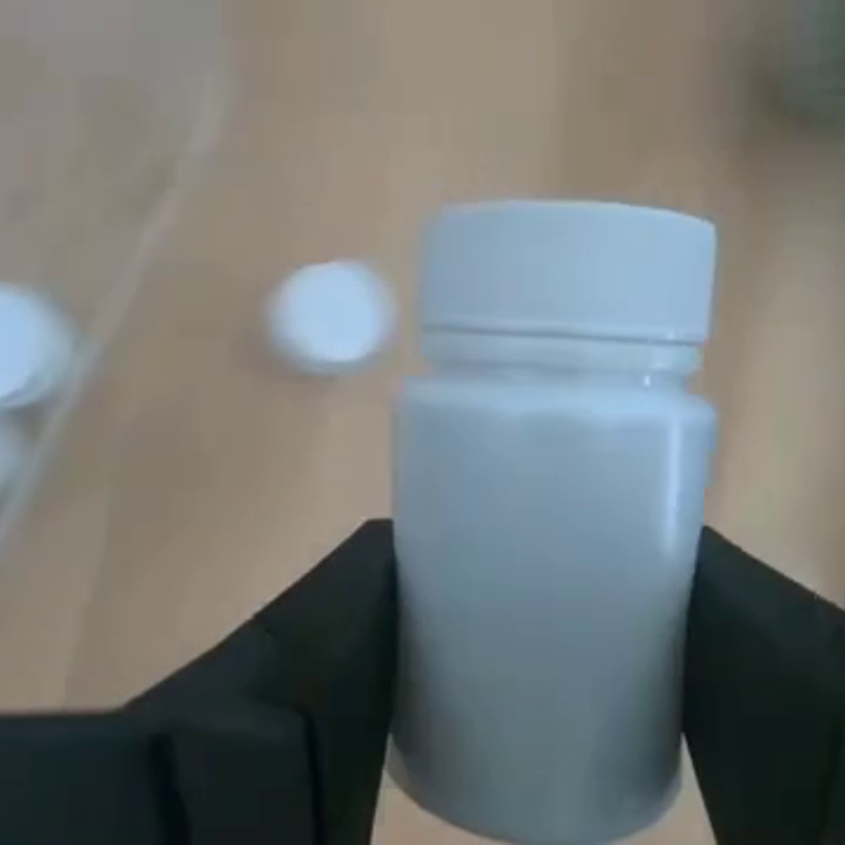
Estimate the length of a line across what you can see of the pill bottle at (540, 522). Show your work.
Real span ~ 3.5 cm
Edges: (392, 514), (699, 531)
Apparent span = sqrt((699 - 392)**2 + (531 - 514)**2) = 307 px
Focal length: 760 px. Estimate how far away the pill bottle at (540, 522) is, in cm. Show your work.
Depth = focal length * real span / apparent span = 760 * 3.5 / 307 = 8.7 cm
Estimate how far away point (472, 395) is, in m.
0.08
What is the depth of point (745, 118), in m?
0.38
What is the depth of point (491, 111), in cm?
34.8
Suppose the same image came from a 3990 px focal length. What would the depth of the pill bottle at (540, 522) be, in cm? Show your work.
Depth = focal length * real span / apparent span = 3990 * 3.5 / 307 = 45.5 cm
